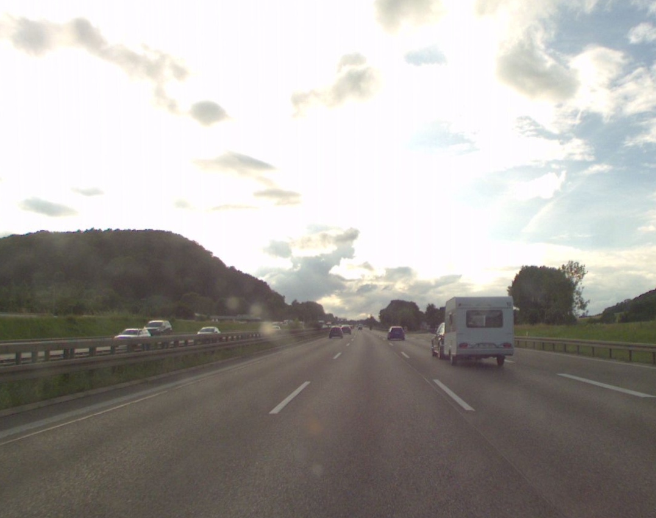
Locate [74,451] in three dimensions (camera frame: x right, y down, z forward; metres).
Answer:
(-3.21, 2.44, 7.56)

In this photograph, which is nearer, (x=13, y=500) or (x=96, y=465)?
(x=13, y=500)

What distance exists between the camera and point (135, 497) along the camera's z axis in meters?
5.26

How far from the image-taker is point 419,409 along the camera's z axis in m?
10.4

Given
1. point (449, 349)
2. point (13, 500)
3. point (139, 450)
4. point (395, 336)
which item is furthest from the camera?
point (395, 336)

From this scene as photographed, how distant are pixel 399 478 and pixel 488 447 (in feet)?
5.94

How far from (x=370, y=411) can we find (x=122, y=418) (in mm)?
4292

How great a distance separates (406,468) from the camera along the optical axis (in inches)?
239

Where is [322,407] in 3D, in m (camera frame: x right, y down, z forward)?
(-0.09, 2.81, 11.09)

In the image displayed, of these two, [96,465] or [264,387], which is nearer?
[96,465]

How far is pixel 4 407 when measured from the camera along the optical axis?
11.0 meters

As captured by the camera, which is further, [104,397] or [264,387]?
[264,387]

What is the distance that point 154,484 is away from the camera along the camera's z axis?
18.7 ft

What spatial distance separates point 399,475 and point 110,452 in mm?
3749

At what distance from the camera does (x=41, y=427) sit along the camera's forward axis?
9.46 m

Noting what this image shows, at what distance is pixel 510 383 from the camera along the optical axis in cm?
1472

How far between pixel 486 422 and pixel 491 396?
11.1ft

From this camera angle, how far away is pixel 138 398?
514 inches

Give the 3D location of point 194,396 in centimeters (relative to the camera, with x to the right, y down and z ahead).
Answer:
(-297, 307, 1328)

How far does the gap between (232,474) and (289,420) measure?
3515 millimetres

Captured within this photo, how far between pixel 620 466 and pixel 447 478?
1865 millimetres

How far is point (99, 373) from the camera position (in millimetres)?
15726

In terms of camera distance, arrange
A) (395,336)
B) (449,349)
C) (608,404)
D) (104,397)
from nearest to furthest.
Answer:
(608,404) < (104,397) < (449,349) < (395,336)
